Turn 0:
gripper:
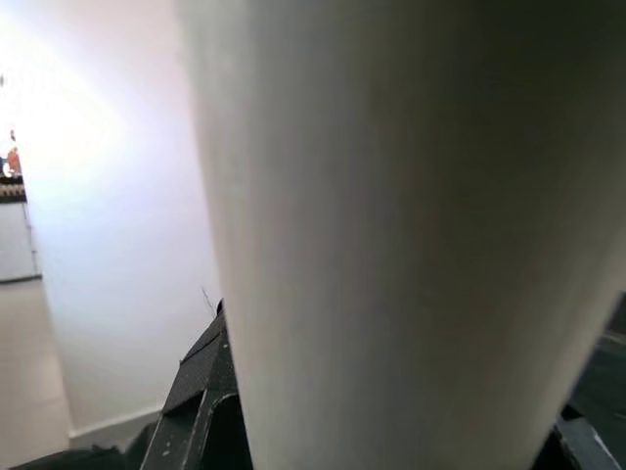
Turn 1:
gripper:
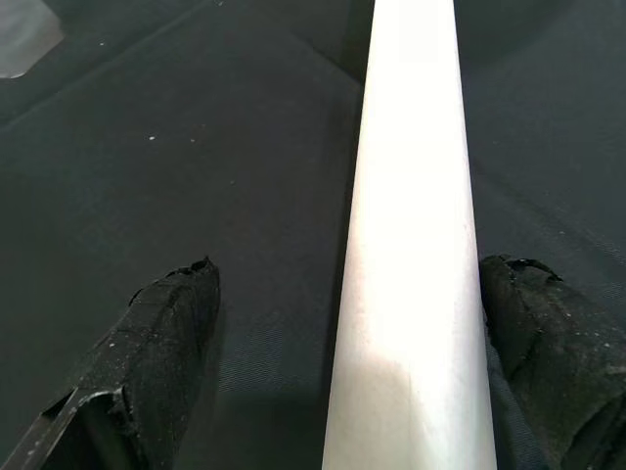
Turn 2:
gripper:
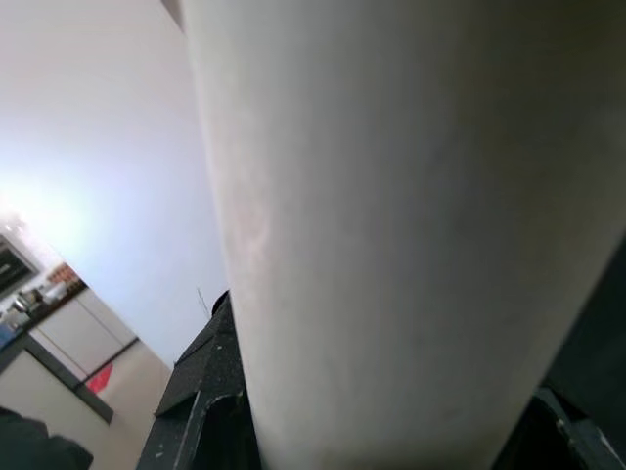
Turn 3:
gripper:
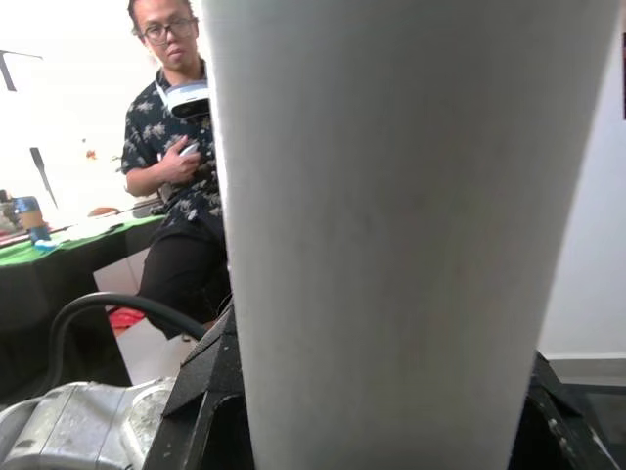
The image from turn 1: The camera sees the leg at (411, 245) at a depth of 9.3 centimetres.
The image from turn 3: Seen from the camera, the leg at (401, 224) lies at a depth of 4.6 centimetres.
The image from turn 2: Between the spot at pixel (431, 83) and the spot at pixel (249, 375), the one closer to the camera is the spot at pixel (431, 83).
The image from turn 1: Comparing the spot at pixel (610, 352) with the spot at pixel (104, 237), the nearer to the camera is the spot at pixel (610, 352).
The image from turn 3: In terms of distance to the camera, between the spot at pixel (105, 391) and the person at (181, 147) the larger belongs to the person at (181, 147).
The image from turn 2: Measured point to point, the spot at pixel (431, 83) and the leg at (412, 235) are 1.6 centimetres apart.
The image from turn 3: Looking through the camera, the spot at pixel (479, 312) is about 5.1 centimetres away.
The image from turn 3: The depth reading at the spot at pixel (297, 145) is 4.5 centimetres.
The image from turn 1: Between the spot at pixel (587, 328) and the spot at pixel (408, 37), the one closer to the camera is the spot at pixel (587, 328).
